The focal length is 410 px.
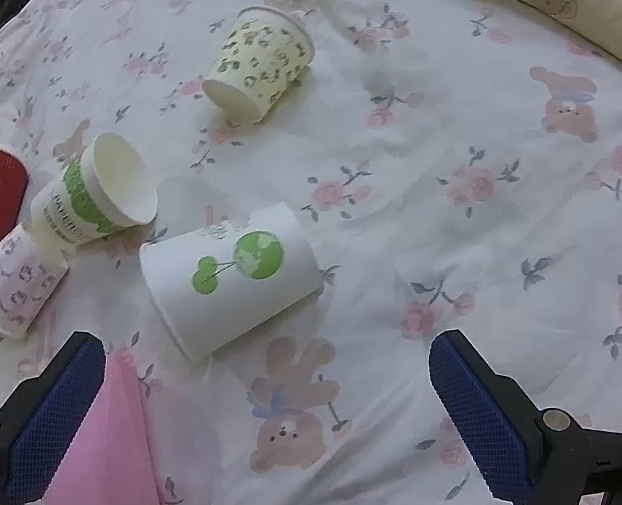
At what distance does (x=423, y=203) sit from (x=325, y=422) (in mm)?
139

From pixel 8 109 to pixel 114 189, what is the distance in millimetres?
319

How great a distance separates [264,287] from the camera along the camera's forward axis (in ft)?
0.654

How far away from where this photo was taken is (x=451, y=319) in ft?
0.711

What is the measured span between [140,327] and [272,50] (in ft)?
0.704

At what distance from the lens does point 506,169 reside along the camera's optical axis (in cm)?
23.3

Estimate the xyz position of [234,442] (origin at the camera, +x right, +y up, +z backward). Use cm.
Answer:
(-4.1, -11.0, -21.4)

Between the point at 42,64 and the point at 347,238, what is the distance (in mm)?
474

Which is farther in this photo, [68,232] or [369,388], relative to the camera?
[68,232]

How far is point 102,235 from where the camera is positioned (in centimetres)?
27.3

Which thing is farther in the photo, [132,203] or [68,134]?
[68,134]

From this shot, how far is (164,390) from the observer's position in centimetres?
23.8

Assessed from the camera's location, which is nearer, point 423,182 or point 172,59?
point 423,182

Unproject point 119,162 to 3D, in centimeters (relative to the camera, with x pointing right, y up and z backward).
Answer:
(-13.7, 6.4, -26.7)

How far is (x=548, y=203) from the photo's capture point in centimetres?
21.8

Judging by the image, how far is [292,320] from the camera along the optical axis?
0.774ft

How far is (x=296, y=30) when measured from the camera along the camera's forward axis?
0.269 m

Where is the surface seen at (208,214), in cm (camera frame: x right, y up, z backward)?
(-7.2, 2.6, -28.0)

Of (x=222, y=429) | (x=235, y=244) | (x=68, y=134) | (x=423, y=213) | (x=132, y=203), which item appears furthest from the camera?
(x=68, y=134)

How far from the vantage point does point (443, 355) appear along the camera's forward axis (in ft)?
0.363

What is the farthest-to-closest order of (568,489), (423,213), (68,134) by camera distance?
1. (68,134)
2. (423,213)
3. (568,489)

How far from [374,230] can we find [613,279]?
15.2 cm

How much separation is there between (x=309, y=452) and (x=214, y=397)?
2.60 inches
